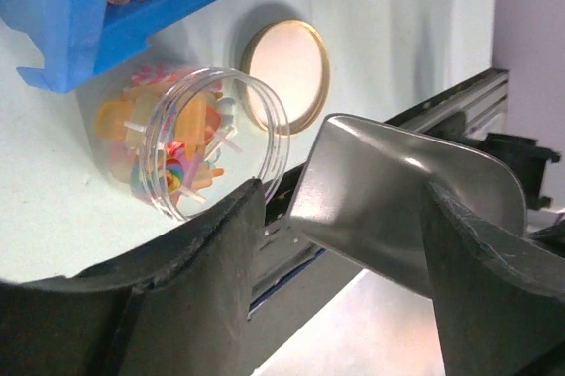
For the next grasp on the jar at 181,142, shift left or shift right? Left.
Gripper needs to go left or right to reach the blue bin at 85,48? Left.
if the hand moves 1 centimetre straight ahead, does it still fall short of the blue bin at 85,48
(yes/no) Yes.
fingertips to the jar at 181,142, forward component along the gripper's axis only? 53 millimetres.
